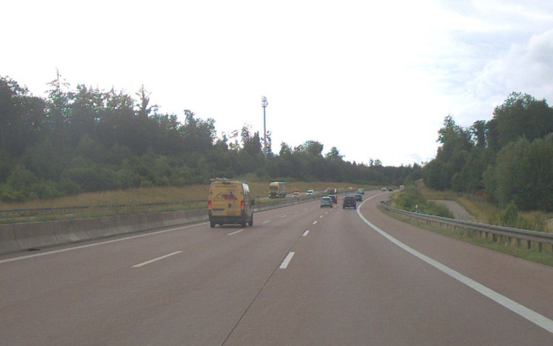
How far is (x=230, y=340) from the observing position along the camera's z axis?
899 cm

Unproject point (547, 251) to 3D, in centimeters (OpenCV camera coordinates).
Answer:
(777, 215, 2229)

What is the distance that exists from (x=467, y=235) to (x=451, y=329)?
25680 mm

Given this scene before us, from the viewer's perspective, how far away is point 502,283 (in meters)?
15.2

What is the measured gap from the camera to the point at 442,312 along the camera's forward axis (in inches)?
441

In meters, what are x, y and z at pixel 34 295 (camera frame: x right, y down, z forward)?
(-3.94, 1.92, 13.38)

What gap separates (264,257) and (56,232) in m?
8.96

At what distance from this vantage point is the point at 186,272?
1767 cm

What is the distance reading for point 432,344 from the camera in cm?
865

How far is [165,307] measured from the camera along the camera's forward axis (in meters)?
11.9

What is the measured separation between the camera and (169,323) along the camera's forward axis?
10247 mm

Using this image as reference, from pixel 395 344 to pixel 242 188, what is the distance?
36038 millimetres

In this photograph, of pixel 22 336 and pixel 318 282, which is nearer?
pixel 22 336

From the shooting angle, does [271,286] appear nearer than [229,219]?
Yes

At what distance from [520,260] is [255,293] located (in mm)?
10546

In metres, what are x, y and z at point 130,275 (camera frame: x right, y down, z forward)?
(-3.07, 2.06, 17.12)

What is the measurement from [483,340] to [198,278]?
8.48m

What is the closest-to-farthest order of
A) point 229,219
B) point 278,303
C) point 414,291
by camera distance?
point 278,303
point 414,291
point 229,219

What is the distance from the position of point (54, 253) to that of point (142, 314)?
13601 millimetres

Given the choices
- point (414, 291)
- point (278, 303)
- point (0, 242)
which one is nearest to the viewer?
point (278, 303)

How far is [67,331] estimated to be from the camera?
383 inches

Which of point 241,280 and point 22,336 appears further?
point 241,280

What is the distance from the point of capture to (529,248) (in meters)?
24.0
